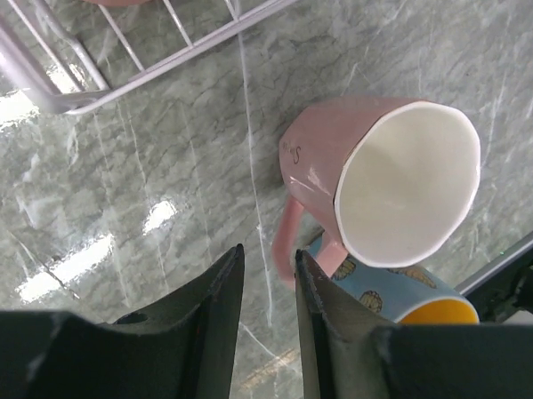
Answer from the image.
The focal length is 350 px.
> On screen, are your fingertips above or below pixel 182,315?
above
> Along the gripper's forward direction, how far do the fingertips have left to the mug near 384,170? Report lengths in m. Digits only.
0.080
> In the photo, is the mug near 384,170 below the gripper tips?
no
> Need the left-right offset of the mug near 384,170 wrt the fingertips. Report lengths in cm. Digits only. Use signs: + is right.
6.8
